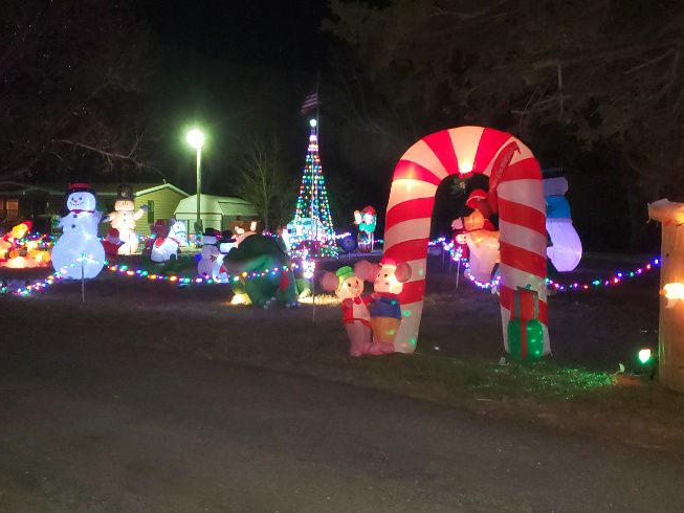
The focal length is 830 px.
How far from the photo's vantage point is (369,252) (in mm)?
33309

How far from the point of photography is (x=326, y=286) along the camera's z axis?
10038 millimetres

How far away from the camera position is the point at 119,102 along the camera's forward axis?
36.5 meters

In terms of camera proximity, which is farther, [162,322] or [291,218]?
[291,218]

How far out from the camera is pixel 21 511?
16.9 ft

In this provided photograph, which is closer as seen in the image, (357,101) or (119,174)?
(357,101)

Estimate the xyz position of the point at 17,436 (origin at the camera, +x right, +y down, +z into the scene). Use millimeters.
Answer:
(-2683, 1484, 6738)

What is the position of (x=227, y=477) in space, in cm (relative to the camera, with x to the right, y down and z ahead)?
(-81, 157, 583)

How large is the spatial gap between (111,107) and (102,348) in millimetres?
26946

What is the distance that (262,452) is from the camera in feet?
21.1

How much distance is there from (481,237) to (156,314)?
755 centimetres

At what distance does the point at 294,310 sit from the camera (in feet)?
48.4

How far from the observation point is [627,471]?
6.07 meters

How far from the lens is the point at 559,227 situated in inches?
810

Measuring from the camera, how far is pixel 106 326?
41.3 feet

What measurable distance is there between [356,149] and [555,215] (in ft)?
76.7

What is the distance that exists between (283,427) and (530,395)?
258cm

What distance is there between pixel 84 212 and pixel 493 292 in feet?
30.1

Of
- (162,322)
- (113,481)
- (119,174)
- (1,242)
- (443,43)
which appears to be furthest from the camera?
(119,174)

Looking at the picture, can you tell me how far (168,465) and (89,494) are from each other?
746 mm

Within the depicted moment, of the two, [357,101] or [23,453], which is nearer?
[23,453]

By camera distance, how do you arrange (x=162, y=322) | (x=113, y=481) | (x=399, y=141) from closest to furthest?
(x=113, y=481)
(x=162, y=322)
(x=399, y=141)

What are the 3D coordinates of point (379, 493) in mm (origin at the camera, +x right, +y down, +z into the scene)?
(253, 1598, 5579)
